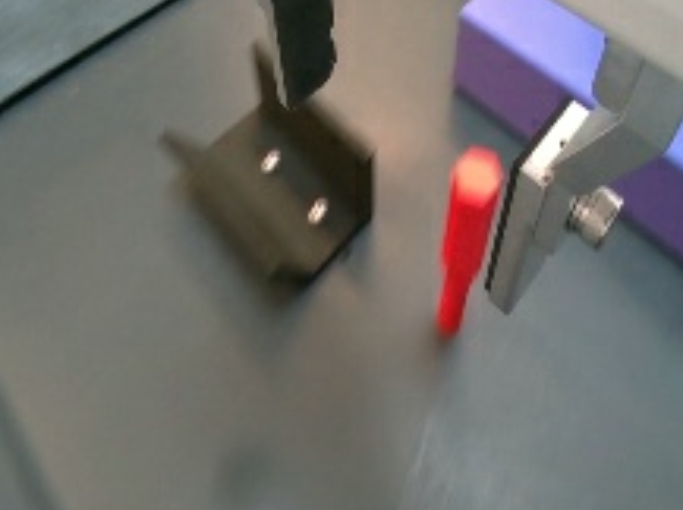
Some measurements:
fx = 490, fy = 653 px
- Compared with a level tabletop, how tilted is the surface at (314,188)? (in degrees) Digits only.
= 2
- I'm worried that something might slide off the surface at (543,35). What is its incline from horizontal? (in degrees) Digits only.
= 1
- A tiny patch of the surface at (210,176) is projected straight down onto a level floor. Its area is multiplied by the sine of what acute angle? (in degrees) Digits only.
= 40
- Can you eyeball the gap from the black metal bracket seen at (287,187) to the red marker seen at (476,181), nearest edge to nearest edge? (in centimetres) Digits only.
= 7
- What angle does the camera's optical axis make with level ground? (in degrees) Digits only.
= 54
